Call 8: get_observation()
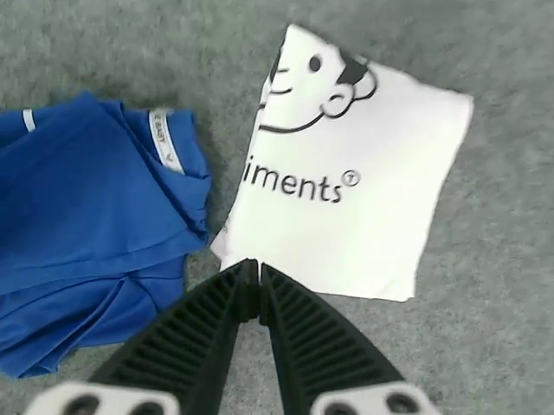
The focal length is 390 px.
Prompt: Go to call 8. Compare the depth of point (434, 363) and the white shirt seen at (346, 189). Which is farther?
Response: Point (434, 363)

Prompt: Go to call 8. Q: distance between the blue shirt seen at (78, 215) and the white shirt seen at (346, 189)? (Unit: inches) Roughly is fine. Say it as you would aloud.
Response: Seven inches

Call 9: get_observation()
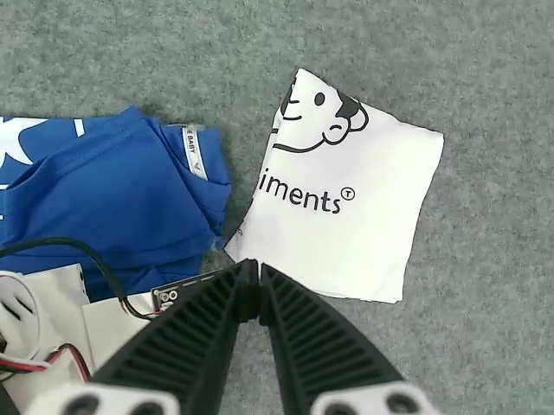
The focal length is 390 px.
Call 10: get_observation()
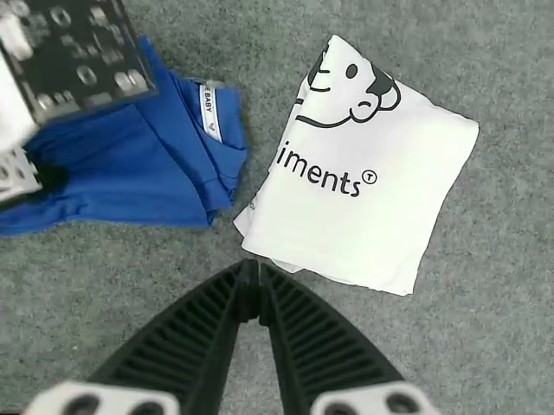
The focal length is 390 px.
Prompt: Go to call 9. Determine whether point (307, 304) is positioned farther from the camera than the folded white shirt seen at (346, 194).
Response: Nope

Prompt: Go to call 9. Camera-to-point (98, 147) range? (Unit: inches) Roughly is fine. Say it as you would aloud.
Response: Eleven inches

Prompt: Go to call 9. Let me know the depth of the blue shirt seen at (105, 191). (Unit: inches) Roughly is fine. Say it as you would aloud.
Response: Eleven inches

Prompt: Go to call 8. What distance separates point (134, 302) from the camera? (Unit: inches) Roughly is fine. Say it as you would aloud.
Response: Eleven inches

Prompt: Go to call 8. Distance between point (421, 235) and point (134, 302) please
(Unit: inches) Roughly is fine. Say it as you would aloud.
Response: Eight inches

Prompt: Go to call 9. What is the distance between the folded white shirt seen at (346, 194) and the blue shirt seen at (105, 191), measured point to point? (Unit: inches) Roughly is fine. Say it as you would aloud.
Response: Seven inches

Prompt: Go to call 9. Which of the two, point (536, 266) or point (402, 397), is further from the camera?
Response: Point (536, 266)

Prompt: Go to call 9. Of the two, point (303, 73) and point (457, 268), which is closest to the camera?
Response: Point (303, 73)

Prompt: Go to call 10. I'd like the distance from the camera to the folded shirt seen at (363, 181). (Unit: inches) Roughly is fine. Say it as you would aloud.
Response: Twelve inches

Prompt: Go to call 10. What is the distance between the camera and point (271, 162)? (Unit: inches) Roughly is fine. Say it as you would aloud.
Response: Twelve inches

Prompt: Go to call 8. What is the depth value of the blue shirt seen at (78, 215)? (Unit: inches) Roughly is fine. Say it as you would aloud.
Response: Ten inches

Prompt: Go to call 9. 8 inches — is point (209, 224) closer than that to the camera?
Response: Nope

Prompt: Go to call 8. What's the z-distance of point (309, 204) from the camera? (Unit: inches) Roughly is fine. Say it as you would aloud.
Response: Eleven inches

